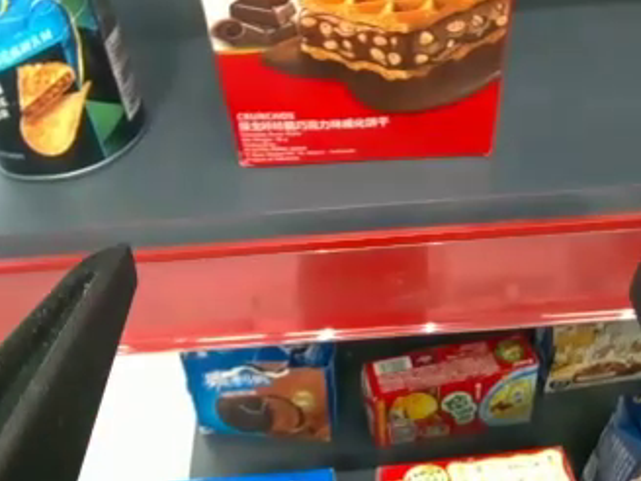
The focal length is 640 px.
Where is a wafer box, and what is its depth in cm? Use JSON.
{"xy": [356, 34], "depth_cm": 19.5}
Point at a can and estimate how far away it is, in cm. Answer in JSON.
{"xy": [8, 16], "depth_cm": 19.0}
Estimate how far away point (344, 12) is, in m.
0.19
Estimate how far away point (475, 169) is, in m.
0.22
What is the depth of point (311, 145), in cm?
22.3
